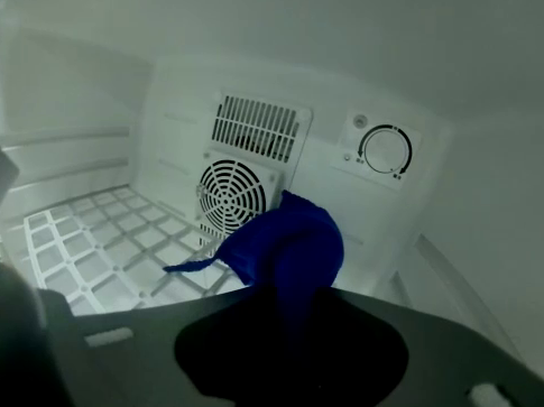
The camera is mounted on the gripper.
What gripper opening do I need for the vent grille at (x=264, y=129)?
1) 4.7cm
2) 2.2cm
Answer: 1)
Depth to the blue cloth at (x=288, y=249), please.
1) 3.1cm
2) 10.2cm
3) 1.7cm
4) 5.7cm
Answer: 2)
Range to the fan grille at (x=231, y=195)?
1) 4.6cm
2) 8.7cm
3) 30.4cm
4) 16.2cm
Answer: 4)
